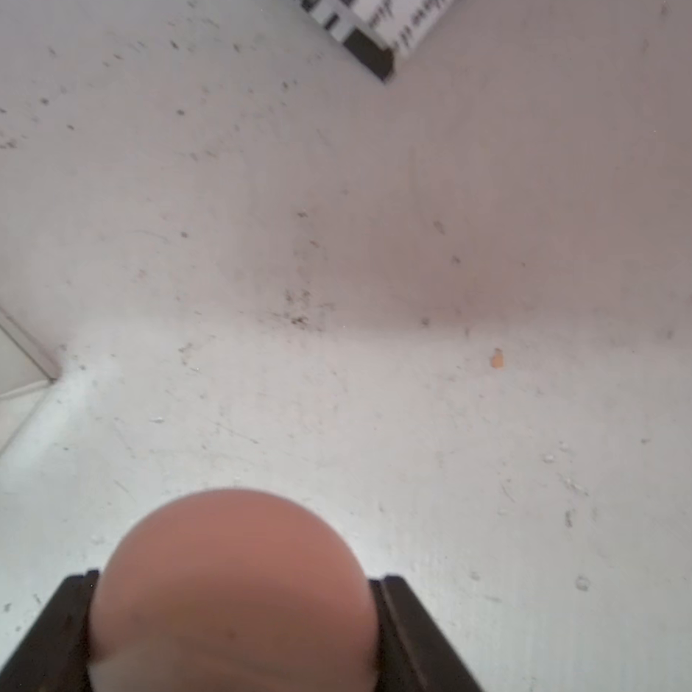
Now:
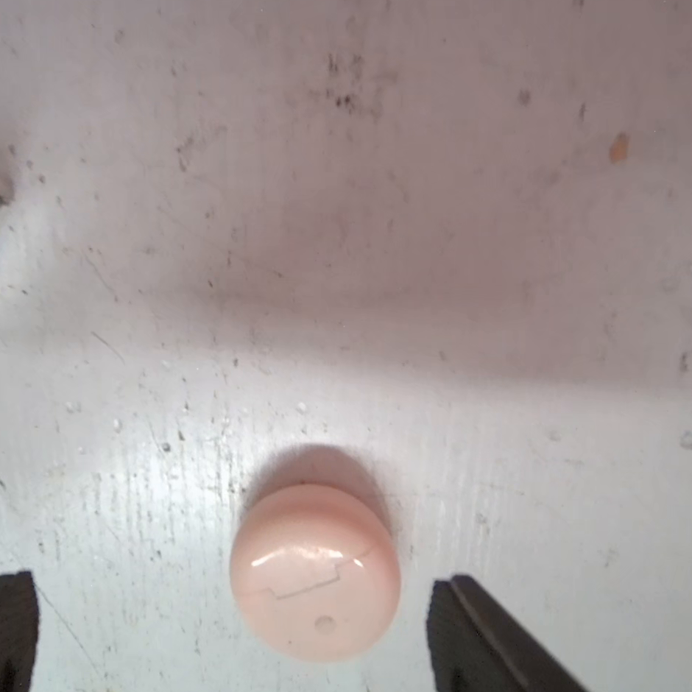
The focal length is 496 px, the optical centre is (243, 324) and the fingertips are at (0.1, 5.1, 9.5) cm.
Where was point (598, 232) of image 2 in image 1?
[489, 418]
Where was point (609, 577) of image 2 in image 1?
out of view
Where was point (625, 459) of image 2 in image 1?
[533, 597]
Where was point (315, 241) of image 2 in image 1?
[281, 418]
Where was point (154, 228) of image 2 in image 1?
[163, 405]
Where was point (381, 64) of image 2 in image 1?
[323, 297]
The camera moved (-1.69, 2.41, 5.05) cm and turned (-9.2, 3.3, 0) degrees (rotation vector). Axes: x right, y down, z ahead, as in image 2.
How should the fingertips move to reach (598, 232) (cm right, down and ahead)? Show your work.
In image 1: (489, 418)
Lens distortion: small
Corrected for the turn = (489, 418) rotated by (9.2, -3.3, 0) degrees = (451, 336)
Parallax in x = 451 - 598 = -147 px
Pixels from centre = 451 - 243 = 208 px
Depth = (focal length * move right - pixels from centre * move ahead) / parallax = (496 * (-1.69) - 208 * 5.05) / (-147) = (-838.24 - 1050.4) / (-147) = -1888.64 / (-147) = 12.8 cm
Right of the camera: about 9.2 cm
Down from the camera: about -2.2 cm
From the fingertips = (right, down, depth) - fingertips = (9.2, -2.2, 12.8) - (0.1, 5.1, 9.5) = (9.1, -7.3, 3.3) cm
If I closed now, would that point be between the fingertips? no
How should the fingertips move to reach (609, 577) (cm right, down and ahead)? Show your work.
In image 1: out of view, so can't triangulate
Estimated depth: about 14.7 cm
Right of the camera: about 10.9 cm
Down from the camera: about 7.0 cm
From the fingertips = (right, down, depth) - fingertips = (10.9, 7.0, 14.7) - (0.1, 5.1, 9.5) = (10.8, 1.9, 5.2) cm
If I closed now, would that point be between the fingertips? no
